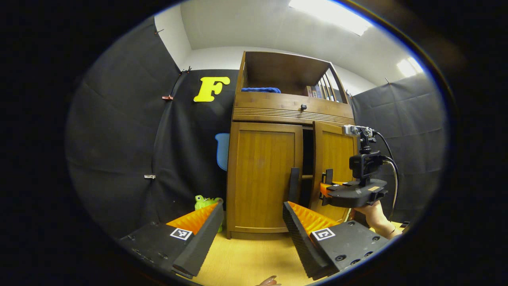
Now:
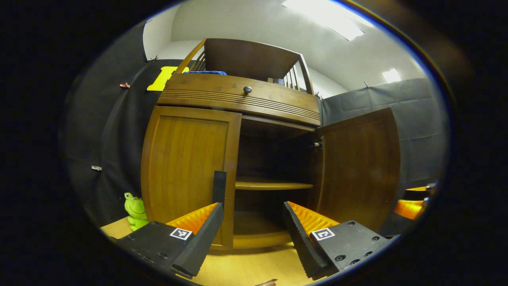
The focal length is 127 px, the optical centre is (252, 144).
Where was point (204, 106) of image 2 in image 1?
[274, 122]
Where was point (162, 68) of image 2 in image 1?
[202, 79]
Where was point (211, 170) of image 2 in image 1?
[286, 168]
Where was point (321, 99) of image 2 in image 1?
[351, 96]
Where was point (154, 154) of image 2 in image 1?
[239, 160]
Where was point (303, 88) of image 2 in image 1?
[337, 91]
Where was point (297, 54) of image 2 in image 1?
[327, 62]
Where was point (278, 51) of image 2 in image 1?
[311, 62]
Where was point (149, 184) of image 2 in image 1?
[235, 184]
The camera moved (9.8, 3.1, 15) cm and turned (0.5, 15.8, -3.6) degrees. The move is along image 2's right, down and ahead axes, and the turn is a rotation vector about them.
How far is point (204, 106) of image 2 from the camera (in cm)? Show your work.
In image 1: (274, 122)
Lens distortion: too large to triangulate
Depth by eye ≈ 33.3 cm
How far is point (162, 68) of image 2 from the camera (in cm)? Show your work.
In image 1: (202, 79)
Lens distortion: too large to triangulate
Depth by eye ≈ 73.2 cm
